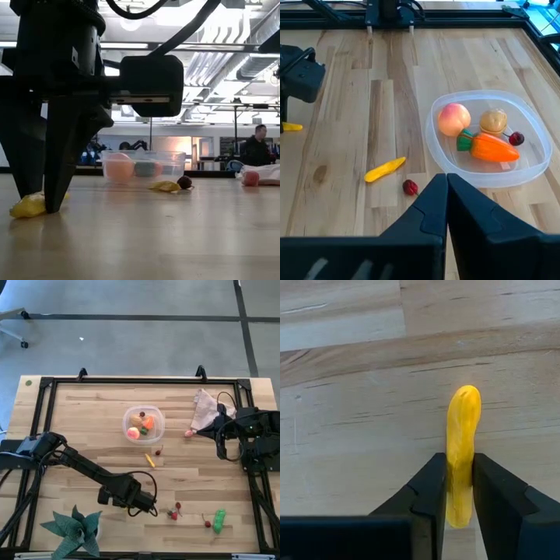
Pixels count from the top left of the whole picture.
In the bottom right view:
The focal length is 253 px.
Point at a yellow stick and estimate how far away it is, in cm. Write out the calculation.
Position in the image: (461, 448)
Endpoints: (446, 455), (473, 457)
Span in pixels = sqrt((473 - 446)^2 + (457 - 455)^2) = 27 px
Actual span ≈ 1.1 cm
Depth = focal length * actual span / span in pixels = 253 * 1.1 / 27 = 10.3 cm
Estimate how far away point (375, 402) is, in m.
0.101
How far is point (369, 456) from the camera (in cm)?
11.2
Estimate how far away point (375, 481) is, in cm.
11.8
